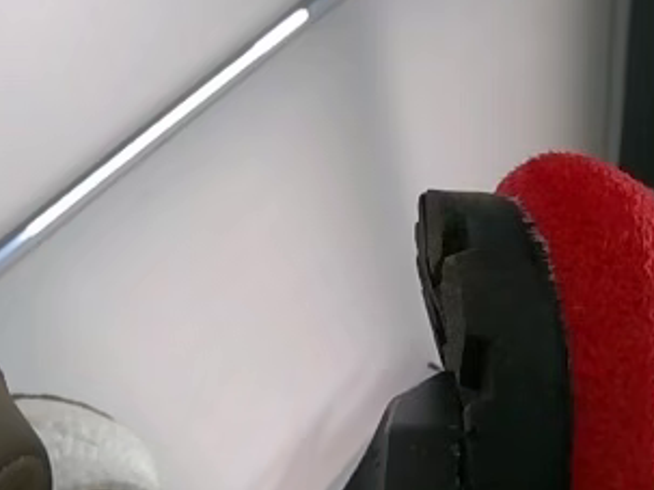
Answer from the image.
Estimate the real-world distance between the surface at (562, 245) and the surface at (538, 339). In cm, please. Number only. 1
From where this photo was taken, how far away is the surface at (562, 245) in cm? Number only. 8
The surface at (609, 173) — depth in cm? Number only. 8
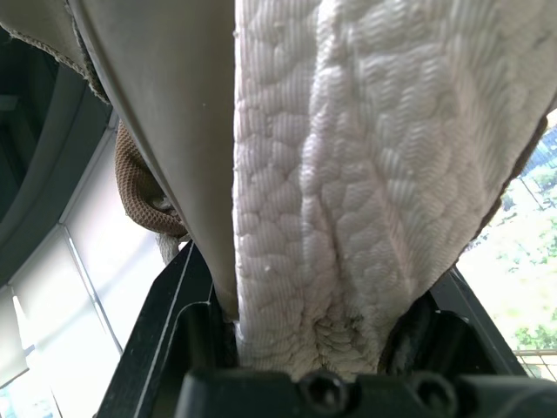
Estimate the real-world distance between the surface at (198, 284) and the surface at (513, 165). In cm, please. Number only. 7
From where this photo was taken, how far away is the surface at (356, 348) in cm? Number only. 7
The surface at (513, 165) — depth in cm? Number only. 7
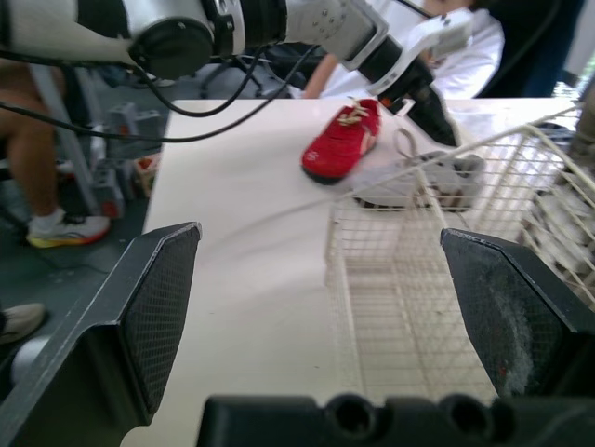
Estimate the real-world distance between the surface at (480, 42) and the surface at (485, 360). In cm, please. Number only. 100
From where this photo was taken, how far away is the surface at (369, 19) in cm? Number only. 35
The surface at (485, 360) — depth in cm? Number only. 8
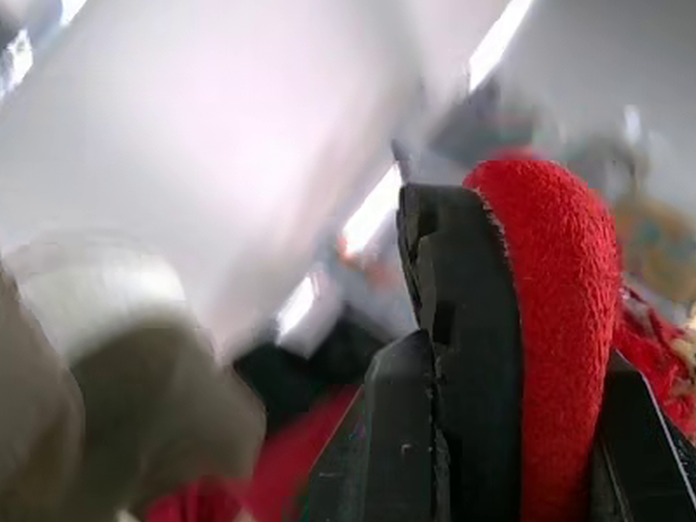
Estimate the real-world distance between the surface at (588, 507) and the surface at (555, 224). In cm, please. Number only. 3
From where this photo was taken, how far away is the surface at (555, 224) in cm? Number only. 7
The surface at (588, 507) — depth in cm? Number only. 7
